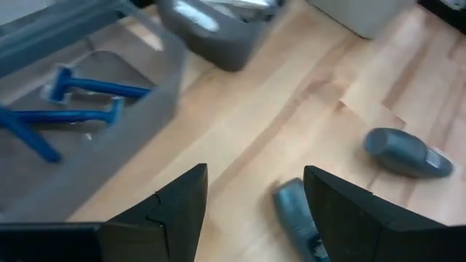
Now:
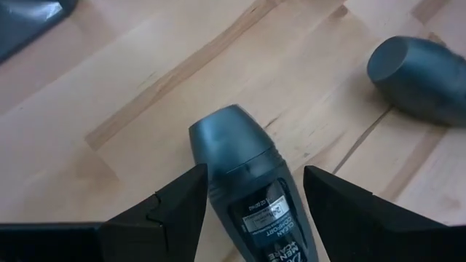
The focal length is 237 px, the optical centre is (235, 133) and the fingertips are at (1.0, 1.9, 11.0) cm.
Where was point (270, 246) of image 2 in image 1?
out of view
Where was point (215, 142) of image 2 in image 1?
[291, 205]
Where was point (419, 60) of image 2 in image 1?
[395, 143]
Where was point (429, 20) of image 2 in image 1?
[393, 107]
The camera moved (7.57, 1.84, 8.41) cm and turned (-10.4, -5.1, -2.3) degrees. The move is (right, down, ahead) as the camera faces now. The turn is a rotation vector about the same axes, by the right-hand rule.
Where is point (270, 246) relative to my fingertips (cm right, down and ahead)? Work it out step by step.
Same point in image 1: out of view, so can't triangulate
Estimated depth ≈ 11.4 cm
Right of the camera = (x - centre x) * depth / focal length = (270 - 235) * 11.4 / 237 = 1.7 cm
Down from the camera = (y - centre y) * depth / focal length = (246 - 133) * 11.4 / 237 = 5.4 cm
Offset = (right, down, depth) - fingertips = (1.7, 5.4, 11.4) - (1.0, 1.9, 11.0) = (0.7, 3.5, 0.4) cm
Between the fingers? no
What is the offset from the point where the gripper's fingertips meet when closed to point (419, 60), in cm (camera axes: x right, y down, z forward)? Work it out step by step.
Same point in image 1: (395, 143)
Lens distortion: small
Corrected for the turn = (395, 143) rotated by (10.4, 5.1, 2.3) degrees = (429, 106)
Disparity in y = 106 - 60 = 46 px
Pixels from centre = 106 - 133 = -27 px
Depth = (focal length * move down - pixels from centre * move ahead) / disparity = (237 * 1.84 - (-27) * 8.41) / 46 = (436.08 - (-227.07)) / 46 = 663.15 / 46 = 14.4 cm
Right of the camera ≈ 11.4 cm
Down from the camera ≈ -4.5 cm
Offset = (right, down, depth) - fingertips = (11.4, -4.5, 14.4) - (1.0, 1.9, 11.0) = (10.4, -6.4, 3.4) cm
Between the fingers? no
